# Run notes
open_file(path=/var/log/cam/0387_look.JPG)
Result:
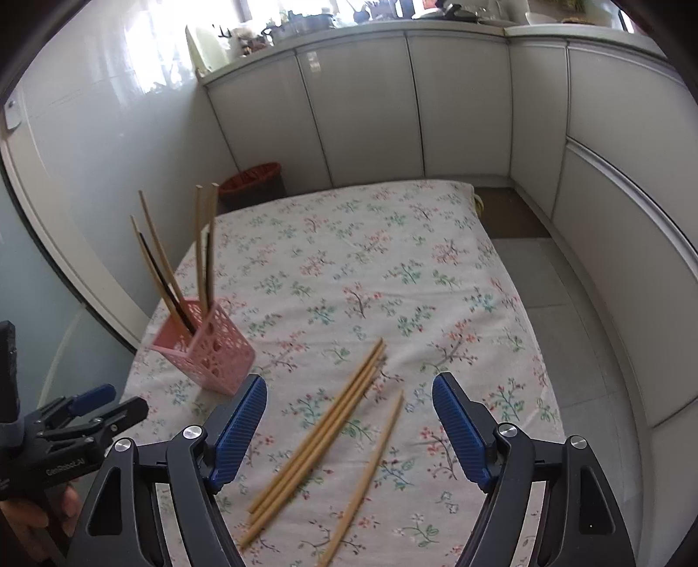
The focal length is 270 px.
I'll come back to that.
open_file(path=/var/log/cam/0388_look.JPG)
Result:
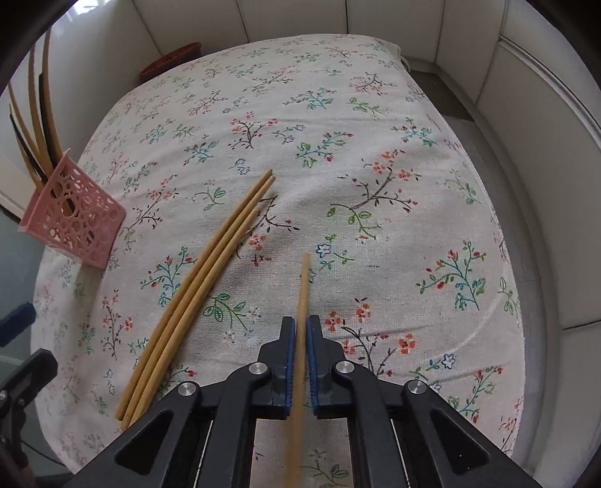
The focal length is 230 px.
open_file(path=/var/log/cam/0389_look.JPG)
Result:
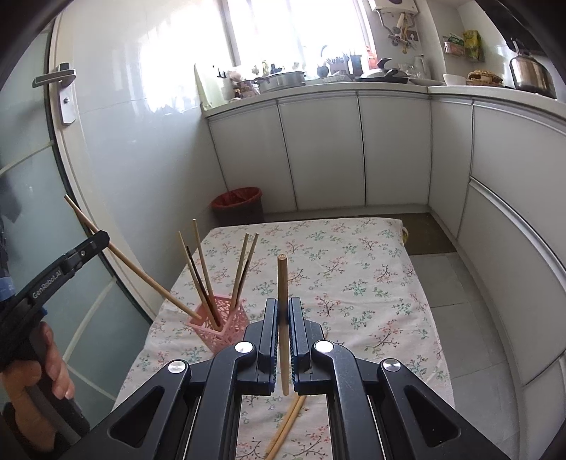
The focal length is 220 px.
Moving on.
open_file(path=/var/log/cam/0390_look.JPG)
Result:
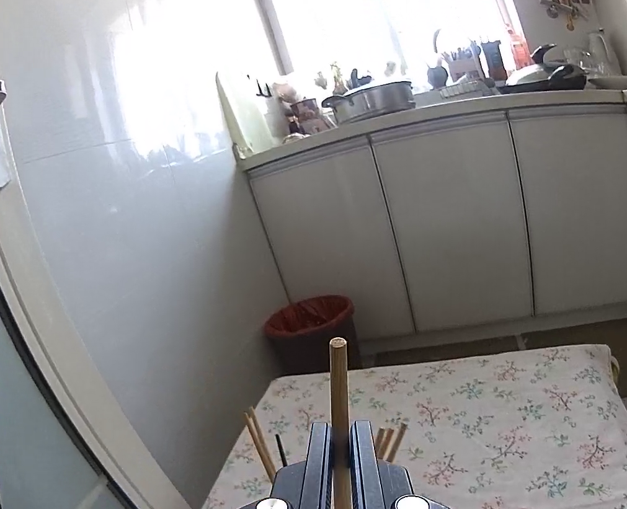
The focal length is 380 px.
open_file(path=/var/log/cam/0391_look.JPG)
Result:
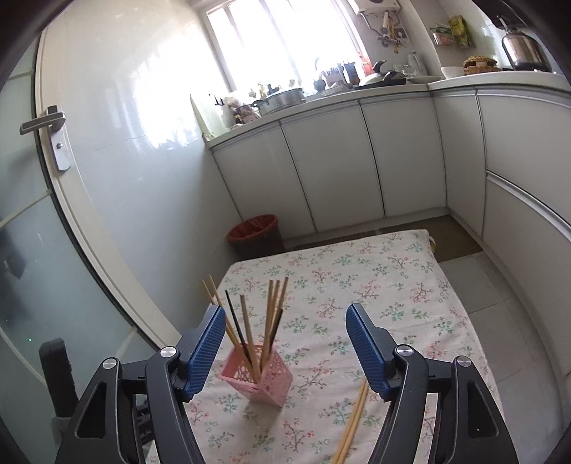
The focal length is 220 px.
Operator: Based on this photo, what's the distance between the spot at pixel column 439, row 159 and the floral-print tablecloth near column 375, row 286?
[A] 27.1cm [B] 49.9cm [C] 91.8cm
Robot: [C]
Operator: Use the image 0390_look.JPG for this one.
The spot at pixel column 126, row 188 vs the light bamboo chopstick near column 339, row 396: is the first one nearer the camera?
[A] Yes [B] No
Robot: [B]
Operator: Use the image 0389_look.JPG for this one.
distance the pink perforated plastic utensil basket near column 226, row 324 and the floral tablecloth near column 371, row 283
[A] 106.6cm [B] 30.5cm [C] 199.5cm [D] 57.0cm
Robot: [B]
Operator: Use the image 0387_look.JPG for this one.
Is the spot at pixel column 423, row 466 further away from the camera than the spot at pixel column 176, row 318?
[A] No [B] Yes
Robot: [A]
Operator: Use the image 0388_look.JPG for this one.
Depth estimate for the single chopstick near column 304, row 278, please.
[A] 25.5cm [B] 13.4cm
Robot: [B]
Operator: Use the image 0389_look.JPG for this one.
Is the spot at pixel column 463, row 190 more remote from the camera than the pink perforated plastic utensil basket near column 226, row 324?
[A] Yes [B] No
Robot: [A]
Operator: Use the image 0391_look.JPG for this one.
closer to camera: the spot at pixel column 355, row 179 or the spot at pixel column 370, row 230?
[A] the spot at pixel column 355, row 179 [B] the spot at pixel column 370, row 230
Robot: [A]
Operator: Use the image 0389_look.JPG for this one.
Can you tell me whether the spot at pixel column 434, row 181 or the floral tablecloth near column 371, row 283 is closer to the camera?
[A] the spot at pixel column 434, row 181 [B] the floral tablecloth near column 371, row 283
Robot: [B]
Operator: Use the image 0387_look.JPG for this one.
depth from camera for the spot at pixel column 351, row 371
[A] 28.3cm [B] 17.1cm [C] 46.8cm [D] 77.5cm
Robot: [A]
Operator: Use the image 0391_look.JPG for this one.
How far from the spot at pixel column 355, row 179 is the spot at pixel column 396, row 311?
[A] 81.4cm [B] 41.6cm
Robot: [A]
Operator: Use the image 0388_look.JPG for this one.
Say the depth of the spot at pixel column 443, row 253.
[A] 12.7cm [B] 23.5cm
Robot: [A]
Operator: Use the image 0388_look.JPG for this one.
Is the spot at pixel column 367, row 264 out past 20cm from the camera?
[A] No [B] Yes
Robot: [A]
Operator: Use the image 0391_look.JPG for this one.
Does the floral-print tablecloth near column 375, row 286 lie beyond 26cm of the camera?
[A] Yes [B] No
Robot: [A]
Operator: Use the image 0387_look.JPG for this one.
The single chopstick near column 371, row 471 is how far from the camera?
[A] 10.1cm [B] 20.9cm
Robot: [B]
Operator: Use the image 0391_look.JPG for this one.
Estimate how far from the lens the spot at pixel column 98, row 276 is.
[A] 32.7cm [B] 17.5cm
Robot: [A]
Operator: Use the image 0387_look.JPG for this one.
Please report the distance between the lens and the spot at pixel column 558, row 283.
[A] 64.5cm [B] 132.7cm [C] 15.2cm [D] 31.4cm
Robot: [A]
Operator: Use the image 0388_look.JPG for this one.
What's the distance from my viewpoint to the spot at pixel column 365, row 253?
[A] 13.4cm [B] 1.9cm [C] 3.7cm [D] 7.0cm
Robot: [A]
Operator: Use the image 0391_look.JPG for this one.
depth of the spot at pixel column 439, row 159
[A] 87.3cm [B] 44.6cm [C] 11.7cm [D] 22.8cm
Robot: [A]
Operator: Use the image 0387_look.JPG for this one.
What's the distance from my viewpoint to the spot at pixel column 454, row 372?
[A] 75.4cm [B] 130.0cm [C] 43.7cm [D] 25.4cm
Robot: [D]
